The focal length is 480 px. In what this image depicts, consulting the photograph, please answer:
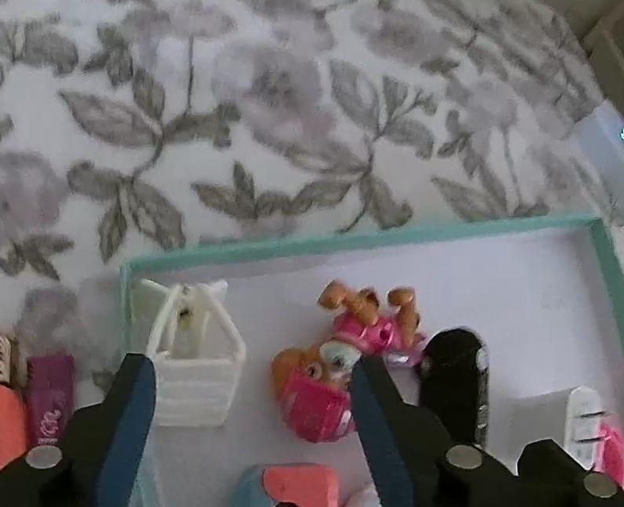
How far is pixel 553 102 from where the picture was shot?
0.36 meters

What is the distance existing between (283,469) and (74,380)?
9.1cm

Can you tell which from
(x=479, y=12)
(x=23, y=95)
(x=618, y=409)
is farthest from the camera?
(x=479, y=12)

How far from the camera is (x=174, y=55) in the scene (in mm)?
237

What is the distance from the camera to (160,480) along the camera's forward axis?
171 millimetres

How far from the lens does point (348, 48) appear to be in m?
0.29

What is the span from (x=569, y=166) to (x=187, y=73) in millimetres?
284

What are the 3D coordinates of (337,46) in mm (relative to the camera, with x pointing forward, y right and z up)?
(292, 19, 133)

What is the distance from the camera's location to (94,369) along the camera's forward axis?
0.592 feet

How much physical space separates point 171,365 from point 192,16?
0.716ft

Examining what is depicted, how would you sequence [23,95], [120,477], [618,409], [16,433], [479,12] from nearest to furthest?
[120,477] < [16,433] < [23,95] < [618,409] < [479,12]

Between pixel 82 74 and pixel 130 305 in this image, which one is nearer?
pixel 130 305

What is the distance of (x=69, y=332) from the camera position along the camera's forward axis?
182 mm

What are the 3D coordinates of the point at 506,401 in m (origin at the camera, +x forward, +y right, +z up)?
(0.236, 0.106, -0.079)

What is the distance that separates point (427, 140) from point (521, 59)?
0.17m

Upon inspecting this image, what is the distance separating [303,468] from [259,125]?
0.562 ft

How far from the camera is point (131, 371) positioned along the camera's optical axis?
10.1 cm

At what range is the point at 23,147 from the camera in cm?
20.1

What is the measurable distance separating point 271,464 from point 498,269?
165 mm

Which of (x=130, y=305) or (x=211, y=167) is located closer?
(x=130, y=305)

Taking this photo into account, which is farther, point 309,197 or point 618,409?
point 618,409

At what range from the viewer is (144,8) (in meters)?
0.26

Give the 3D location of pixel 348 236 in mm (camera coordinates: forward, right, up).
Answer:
(205, 16, 7)
